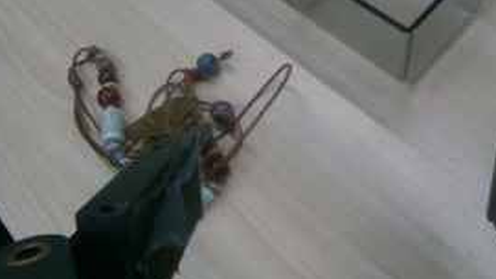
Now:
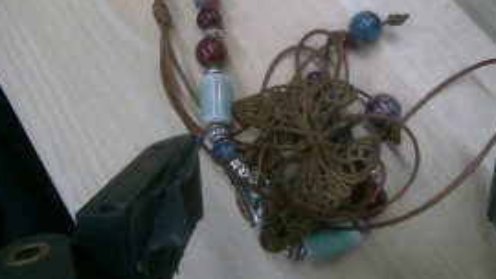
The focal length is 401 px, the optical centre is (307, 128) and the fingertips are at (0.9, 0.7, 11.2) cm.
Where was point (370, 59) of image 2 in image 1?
[216, 85]
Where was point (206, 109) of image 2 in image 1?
[104, 131]
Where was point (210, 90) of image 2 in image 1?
[106, 118]
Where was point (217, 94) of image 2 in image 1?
[111, 120]
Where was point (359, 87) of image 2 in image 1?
[205, 100]
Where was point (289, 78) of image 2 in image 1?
[162, 103]
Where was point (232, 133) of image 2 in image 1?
[127, 147]
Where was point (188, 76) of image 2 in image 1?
[94, 117]
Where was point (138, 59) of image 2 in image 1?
[60, 114]
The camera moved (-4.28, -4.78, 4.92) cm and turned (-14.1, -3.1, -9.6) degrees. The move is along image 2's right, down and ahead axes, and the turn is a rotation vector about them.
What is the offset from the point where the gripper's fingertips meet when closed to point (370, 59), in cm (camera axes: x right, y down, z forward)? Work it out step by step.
Same point in image 1: (216, 85)
Lens distortion: small
With the camera's turn undone = (216, 85) rotated by (14.1, 3.1, 9.6) degrees = (251, -32)
Shift in x = 251 − 370 = -119 px
Pixels from centre = 251 − 307 = -56 px
Depth = (focal length × move right − pixels from centre × move ahead) / shift = (401 × (-4.28) − (-56) × 4.92) / (-119) = (-1716.28 − (-275.52)) / (-119) = -1440.76 / (-119) = 12.1 cm
Right of the camera = (x − centre x) × depth / focal length = (370 − 307) × 12.1 / 401 = 1.9 cm
Down from the camera = (y − centre y) × depth / focal length = (59 − 128) × 12.1 / 401 = -2.1 cm
From the fingertips = (right, down, depth) − fingertips = (1.9, -2.1, 12.1) − (0.9, 0.7, 11.2) = (1.0, -2.8, 0.9) cm
Is that point where the fingertips would close? no
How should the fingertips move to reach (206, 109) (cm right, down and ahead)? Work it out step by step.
Same point in image 1: (104, 131)
Lens distortion: small
With the camera's turn undone = (104, 131) rotated by (14.1, 3.1, 9.6) degrees = (134, -1)
Shift in y = -1 − 109 = -110 px
Pixels from centre = -1 − 128 = -129 px
Depth = (focal length × move down − pixels from centre × move ahead) / shift = (401 × (-4.78) − (-129) × 4.92) / (-110) = (-1916.78 − (-634.68)) / (-110) = -1282.1 / (-110) = 11.7 cm
Right of the camera = (x − centre x) × depth / focal length = (206 − 307) × 11.7 / 401 = -2.9 cm
Down from the camera = (y − centre y) × depth / focal length = (109 − 128) × 11.7 / 401 = -0.6 cm
From the fingertips = (right, down, depth) − fingertips = (-2.9, -0.6, 11.7) − (0.9, 0.7, 11.2) = (-3.8, -1.3, 0.5) cm
Is that point where the fingertips would close? maybe
